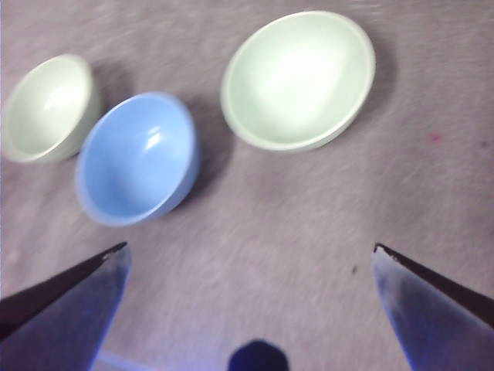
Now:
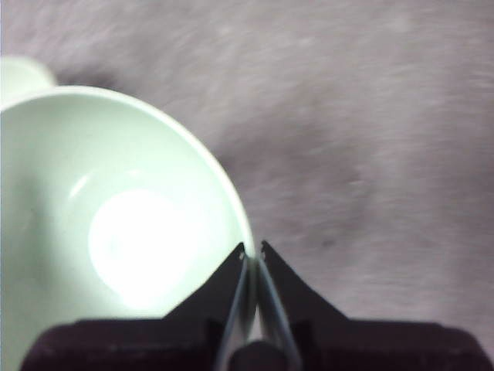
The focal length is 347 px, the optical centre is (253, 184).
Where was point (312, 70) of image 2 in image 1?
[250, 25]
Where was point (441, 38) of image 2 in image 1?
out of view
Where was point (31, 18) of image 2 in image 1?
[62, 38]
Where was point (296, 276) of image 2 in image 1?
on the gripper
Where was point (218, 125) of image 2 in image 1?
[193, 74]
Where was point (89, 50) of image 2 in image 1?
[105, 49]
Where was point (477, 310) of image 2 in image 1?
[361, 141]
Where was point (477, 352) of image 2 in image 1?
on the gripper
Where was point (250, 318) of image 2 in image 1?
on the gripper
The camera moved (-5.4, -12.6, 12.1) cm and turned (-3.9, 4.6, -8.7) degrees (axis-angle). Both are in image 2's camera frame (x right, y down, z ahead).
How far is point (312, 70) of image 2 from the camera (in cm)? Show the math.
Match in image 1: (250, 25)
Lens distortion: small
Corrected for the turn = (250, 25) rotated by (3.9, -4.6, 8.7) degrees = (248, -5)
Parallax in y = -5 - 70 = -75 px
Pixels from centre = -5 - 184 = -189 px
Depth = (focal length * move down - pixels from centre * move ahead) / parallax = (347 * (-12.6) - (-189) * 12.1) / (-75) = (-4372.2 - (-2286.9)) / (-75) = -2085.3 / (-75) = 27.8 cm
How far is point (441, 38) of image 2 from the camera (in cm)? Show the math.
Match in image 1: out of view, so can't triangulate
Estimated depth: about 26.6 cm
